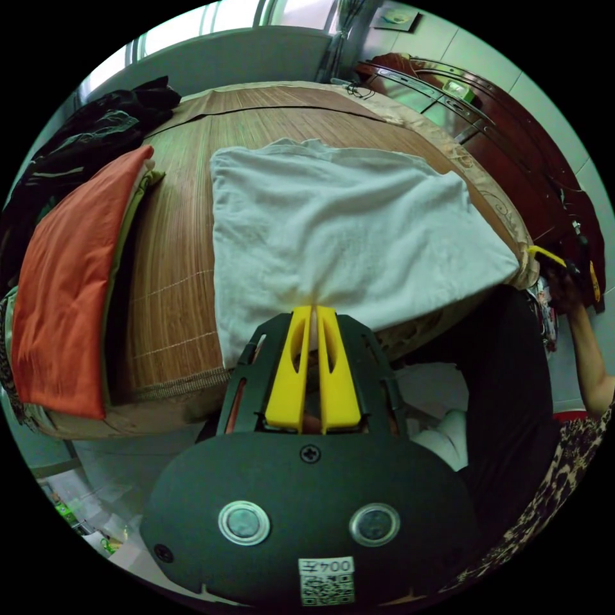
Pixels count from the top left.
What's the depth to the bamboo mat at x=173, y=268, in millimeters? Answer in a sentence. The distance from the camera to the bamboo mat at x=173, y=268 is 205 mm.
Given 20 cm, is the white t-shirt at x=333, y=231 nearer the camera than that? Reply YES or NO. NO
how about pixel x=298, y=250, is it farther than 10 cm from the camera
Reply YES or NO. YES
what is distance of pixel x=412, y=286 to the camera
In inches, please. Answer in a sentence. The z-distance from the camera to pixel x=412, y=286 is 9.4 in.
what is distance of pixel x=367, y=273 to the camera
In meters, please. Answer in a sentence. The distance between the lens and pixel x=367, y=273 is 0.238 m.
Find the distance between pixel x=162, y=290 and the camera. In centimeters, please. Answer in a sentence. From where the picture was taken, pixel x=162, y=290 is about 19.5 cm away.
